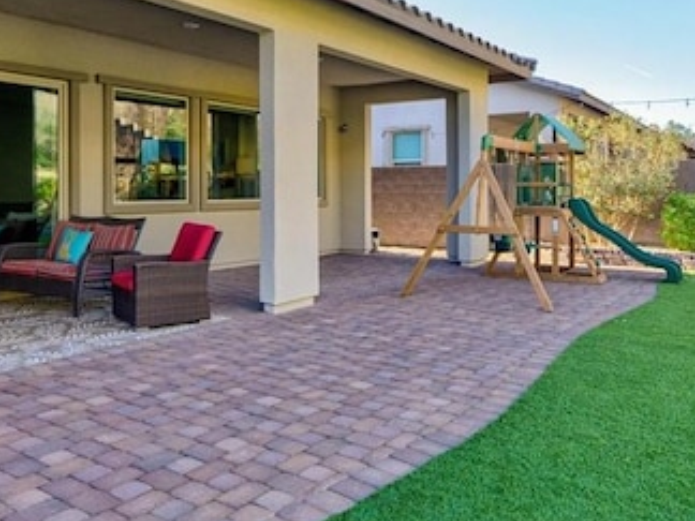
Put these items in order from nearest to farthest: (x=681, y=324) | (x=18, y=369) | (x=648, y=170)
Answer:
(x=18, y=369)
(x=681, y=324)
(x=648, y=170)

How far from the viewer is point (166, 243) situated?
31.2 ft

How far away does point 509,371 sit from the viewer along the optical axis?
4655 mm

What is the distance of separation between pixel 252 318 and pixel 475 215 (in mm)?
4245

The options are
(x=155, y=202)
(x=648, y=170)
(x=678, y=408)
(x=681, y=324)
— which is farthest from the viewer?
(x=648, y=170)

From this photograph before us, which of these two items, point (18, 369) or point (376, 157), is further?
point (376, 157)

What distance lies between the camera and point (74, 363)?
16.6ft

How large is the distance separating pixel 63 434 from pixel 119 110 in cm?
601

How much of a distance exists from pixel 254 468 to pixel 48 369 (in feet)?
7.92

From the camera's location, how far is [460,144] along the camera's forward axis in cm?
1019

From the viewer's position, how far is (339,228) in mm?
12969

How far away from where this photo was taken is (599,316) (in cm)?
651

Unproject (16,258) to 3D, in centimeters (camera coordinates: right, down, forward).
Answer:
(-359, -6, 730)

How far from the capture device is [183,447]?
3.49 meters

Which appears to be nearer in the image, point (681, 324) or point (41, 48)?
point (681, 324)

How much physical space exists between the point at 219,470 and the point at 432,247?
15.5 ft

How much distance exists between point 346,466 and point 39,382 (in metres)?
2.52

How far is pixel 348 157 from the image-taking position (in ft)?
41.5

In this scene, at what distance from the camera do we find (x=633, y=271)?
9687 mm

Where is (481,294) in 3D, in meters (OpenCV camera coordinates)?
(1.68, 0.40, 7.86)

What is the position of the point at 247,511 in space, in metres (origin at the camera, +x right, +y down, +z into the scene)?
(-0.40, 1.02, 2.80)

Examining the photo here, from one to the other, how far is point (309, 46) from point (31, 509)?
5229 mm

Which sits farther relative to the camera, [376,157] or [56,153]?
[376,157]
